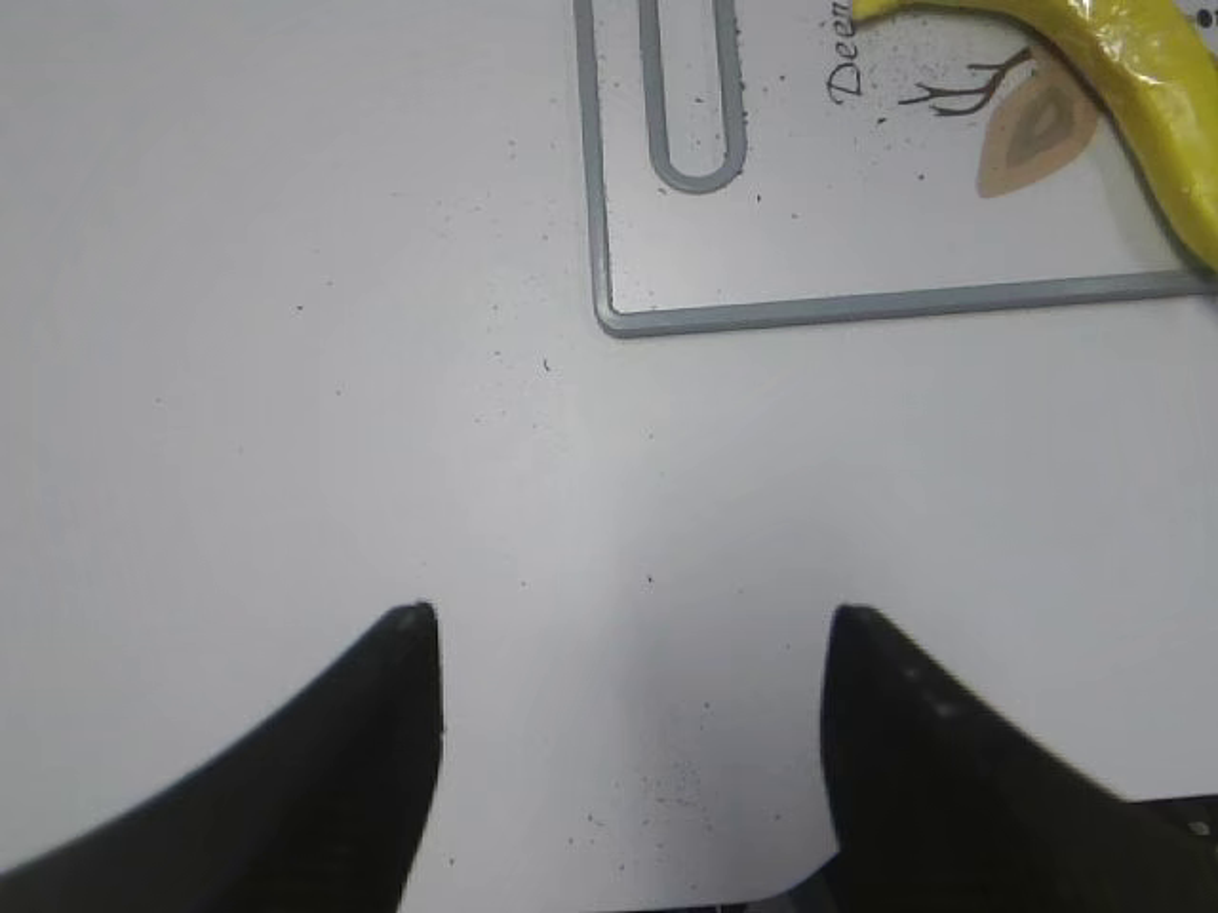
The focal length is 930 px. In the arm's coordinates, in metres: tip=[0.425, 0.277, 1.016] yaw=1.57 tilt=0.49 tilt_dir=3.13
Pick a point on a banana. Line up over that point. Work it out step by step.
Banana: pixel (1144, 58)
Spot straight below the gripper: (617, 596)
Offset right in the picture ≈ 0.196 m
Offset up in the picture ≈ 0.203 m
Picture right, in the arm's axes = (cos(yaw), sin(yaw)) = (cos(1.57), sin(1.57)) = (0.001, 1.000)
Picture up, in the arm's axes = (-sin(yaw), cos(yaw)) = (-1.000, 0.001)
Move = offset right · picture right + offset up · picture up = 0.196 · (0.001, 1.000) + 0.203 · (-1.000, 0.001) = (-0.203, 0.196) m
Goal = tip + move = (0.425, 0.277) + (-0.203, 0.196) = (0.222, 0.473) m
Length of the move = √((-0.203)² + 0.196²) = 0.282 m
Lined up before the move (within 0.02 m)? 0.282 ≥ 0.02, so no
